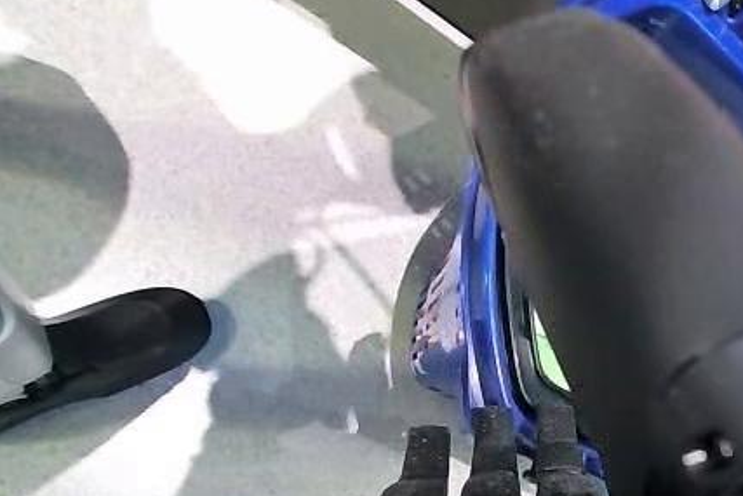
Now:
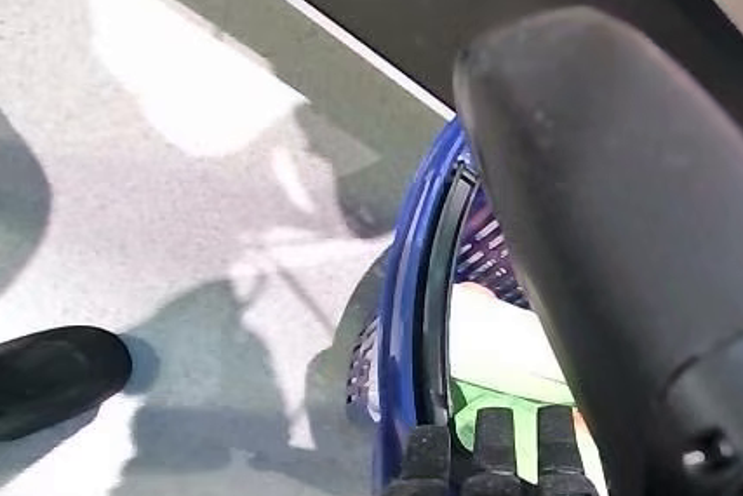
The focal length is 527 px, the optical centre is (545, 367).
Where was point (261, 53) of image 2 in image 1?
[316, 12]
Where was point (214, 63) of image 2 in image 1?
[273, 25]
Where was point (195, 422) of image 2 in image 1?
[271, 381]
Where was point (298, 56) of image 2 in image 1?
[352, 15]
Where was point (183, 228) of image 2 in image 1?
[251, 192]
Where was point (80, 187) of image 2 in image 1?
[154, 152]
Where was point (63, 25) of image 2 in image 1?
out of view
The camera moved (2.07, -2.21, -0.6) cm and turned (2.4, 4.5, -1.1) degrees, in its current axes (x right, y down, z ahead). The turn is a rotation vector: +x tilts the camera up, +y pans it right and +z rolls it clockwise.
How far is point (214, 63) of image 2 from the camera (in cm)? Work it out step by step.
Same point in image 1: (273, 25)
Lens distortion: small
With the camera's turn undone = (273, 25) rotated by (-2.4, -4.5, 1.1) degrees = (233, 36)
Parallax in y = 36 − 63 = -27 px
Pixels from centre = 36 − 367 = -331 px
Depth = (focal length × move down − pixels from centre × move ahead) ÷ parallax = (527 × (-2.21) − (-331) × (-0.6)) ÷ (-27) = (-1164.67 − 198.6) ÷ (-27) = -1363.27 ÷ (-27) = 50.5 cm
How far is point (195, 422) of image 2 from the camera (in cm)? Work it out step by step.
Same point in image 1: (271, 381)
Lens distortion: small
With the camera's turn undone = (271, 381) rotated by (-2.4, -4.5, 1.1) degrees = (215, 398)
Parallax in y = 398 − 422 = -24 px
Pixels from centre = 398 − 367 = 31 px
Depth = (focal length × move down − pixels from centre × move ahead) ÷ parallax = (527 × (-2.21) − 31 × (-0.6)) ÷ (-24) = (-1164.67 − (-18.6)) ÷ (-24) = -1146.07 ÷ (-24) = 47.8 cm
